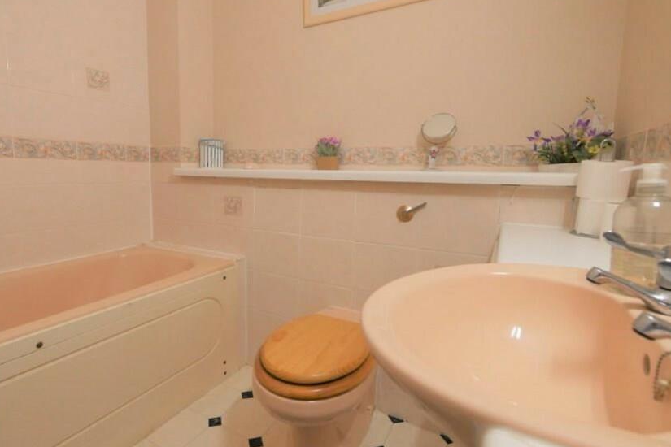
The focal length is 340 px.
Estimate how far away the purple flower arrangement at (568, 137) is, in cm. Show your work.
Edges: (535, 158), (601, 116)
True size ≈ 25.1 cm
Size in the image = sqrt((601 - 535)^2 + (158 - 116)^2) = 78 px
Distance from the camera = focal length * true size / size in the image = 340 * 25.1 / 78 = 109.4 cm
